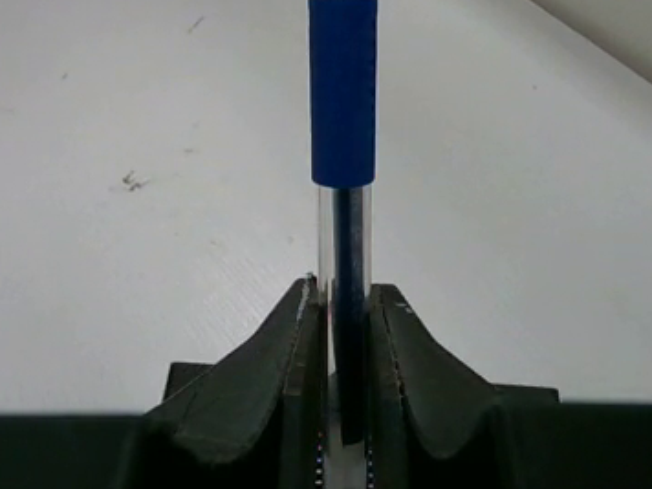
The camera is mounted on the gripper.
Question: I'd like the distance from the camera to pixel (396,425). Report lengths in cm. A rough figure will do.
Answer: I'd say 8 centimetres.

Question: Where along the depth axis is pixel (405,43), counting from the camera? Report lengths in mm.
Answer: Its depth is about 455 millimetres.

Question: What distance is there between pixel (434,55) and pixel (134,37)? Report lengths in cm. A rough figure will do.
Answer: About 20 centimetres apart.

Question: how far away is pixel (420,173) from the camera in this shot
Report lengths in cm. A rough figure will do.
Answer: 40 centimetres.

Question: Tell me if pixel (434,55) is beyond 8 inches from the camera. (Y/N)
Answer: Y

